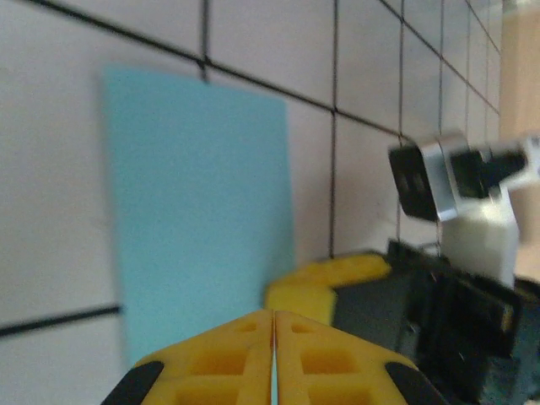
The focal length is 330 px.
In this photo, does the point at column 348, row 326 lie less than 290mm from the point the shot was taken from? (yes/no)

yes

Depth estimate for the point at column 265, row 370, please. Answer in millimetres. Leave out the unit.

62

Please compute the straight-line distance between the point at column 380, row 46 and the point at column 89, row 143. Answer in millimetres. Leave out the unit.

232

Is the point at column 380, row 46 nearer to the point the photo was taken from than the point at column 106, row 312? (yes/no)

no

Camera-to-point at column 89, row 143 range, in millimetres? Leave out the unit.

112

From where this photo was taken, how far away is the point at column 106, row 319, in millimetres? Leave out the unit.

118

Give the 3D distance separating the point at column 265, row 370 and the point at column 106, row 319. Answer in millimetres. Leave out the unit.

81

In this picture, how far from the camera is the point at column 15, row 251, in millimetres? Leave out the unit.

99

